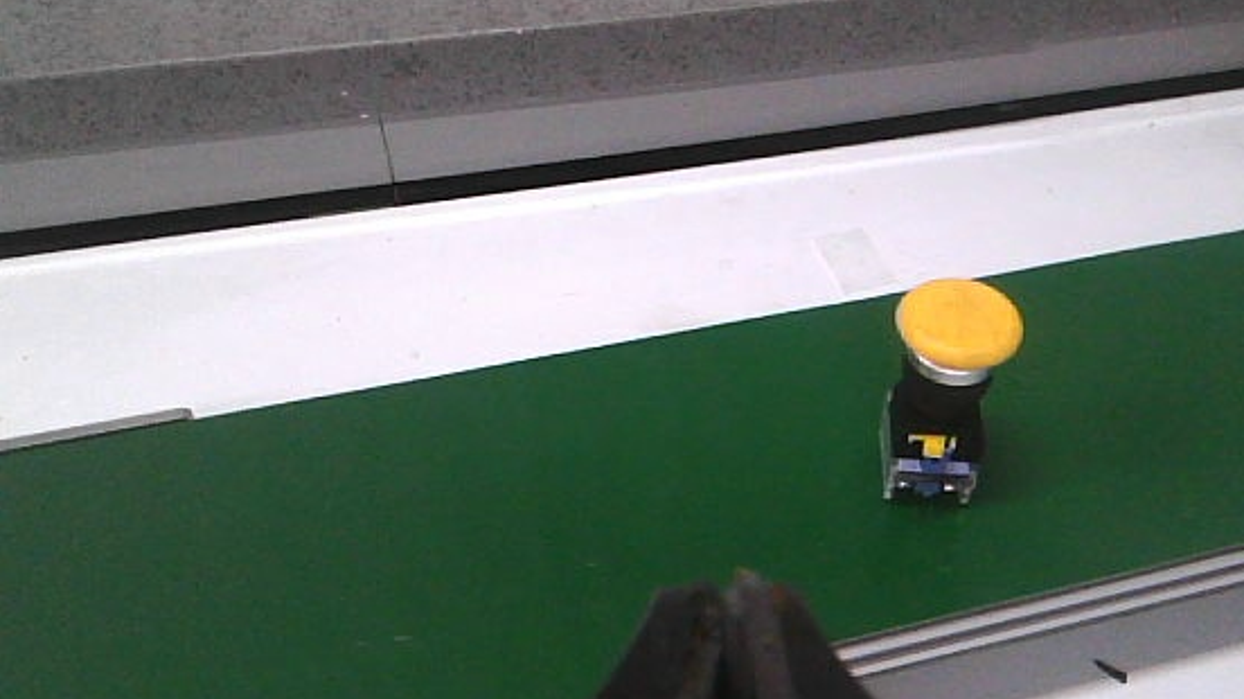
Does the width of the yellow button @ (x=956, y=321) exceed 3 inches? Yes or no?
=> No
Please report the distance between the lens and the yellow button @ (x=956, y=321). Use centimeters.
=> 33.4 centimeters
